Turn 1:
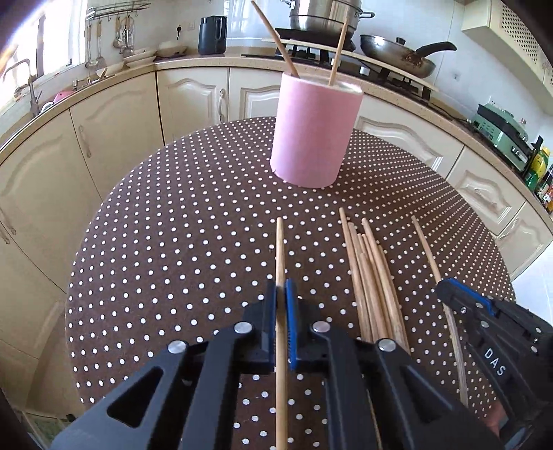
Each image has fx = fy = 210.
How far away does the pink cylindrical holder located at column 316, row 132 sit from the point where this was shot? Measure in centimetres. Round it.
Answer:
17
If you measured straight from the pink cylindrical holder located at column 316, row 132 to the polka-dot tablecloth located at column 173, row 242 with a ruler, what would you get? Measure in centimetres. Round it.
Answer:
16
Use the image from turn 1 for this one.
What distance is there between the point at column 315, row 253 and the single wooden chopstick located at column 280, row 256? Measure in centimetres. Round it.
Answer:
4
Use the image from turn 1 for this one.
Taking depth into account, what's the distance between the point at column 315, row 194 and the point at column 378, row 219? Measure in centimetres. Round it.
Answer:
7
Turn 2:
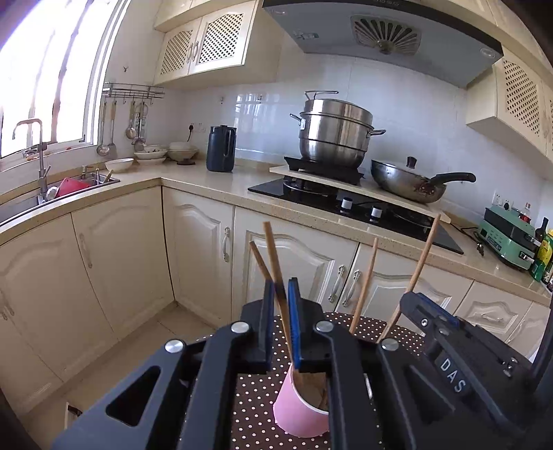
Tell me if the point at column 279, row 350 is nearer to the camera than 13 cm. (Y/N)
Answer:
N
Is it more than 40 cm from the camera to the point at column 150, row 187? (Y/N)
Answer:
Y
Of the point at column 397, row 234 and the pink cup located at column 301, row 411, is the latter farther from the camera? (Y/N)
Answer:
N
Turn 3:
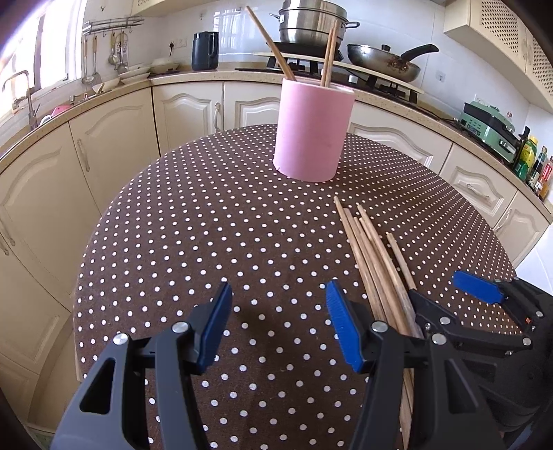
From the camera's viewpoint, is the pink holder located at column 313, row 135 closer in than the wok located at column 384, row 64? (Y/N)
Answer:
Y
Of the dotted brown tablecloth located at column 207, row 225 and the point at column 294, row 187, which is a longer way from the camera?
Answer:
point at column 294, row 187
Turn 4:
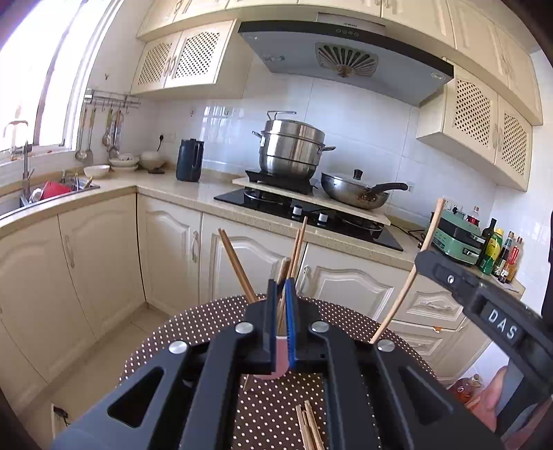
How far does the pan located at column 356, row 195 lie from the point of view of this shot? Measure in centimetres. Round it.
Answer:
77
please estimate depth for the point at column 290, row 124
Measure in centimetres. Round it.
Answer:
79
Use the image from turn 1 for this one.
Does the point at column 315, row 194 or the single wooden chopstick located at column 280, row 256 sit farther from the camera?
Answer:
point at column 315, row 194
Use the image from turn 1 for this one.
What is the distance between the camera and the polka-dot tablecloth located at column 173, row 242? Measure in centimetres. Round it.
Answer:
16
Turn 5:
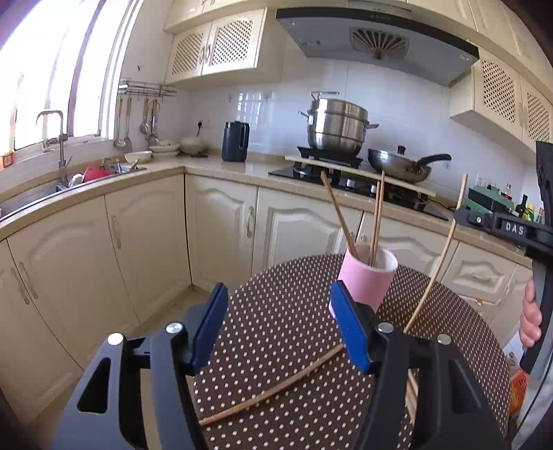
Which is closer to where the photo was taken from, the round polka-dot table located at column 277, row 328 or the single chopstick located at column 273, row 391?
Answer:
single chopstick
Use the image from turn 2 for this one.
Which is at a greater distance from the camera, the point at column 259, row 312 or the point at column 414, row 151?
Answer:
point at column 414, row 151
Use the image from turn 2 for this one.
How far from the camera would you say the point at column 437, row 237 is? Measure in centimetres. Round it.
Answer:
56
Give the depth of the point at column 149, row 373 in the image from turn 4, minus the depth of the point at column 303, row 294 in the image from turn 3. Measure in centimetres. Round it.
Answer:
-9
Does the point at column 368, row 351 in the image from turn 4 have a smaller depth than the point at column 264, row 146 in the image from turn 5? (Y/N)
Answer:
Y
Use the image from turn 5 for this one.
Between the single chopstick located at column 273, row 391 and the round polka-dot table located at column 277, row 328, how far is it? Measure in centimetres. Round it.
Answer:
10
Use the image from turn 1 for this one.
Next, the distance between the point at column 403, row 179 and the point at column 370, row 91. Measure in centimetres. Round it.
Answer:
38
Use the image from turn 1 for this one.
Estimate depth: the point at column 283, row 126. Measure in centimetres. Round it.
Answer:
19
